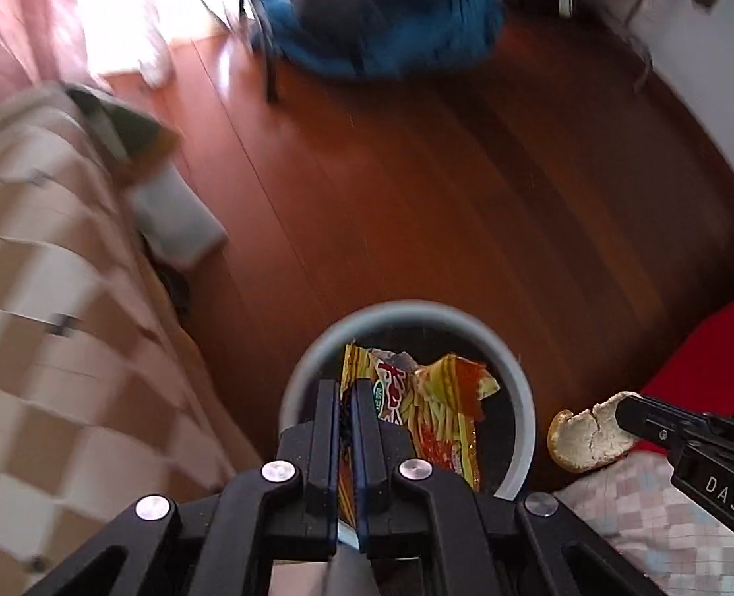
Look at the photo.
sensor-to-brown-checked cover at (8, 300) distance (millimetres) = 181
